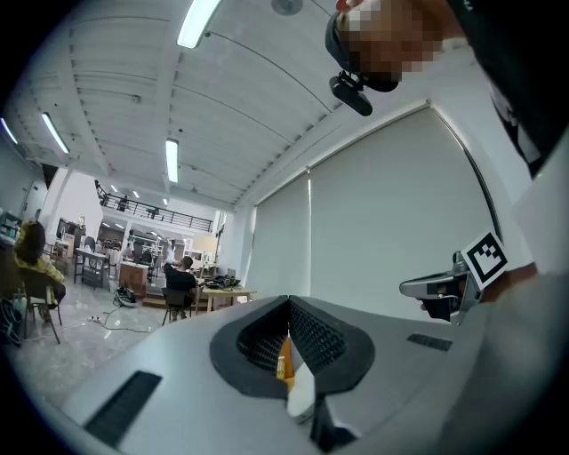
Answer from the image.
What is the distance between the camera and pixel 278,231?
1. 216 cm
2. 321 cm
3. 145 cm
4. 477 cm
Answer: 1
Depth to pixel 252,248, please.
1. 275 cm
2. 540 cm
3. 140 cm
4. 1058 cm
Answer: 1
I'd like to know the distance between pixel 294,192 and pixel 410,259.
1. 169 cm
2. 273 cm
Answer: 1
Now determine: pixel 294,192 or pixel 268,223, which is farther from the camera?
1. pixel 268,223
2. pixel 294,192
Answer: 1
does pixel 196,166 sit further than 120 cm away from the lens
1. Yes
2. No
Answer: 1
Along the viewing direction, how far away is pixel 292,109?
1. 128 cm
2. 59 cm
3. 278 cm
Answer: 1
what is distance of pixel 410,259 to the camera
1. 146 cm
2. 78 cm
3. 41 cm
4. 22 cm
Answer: 2
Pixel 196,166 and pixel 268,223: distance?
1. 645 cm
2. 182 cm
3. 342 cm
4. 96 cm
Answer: 2
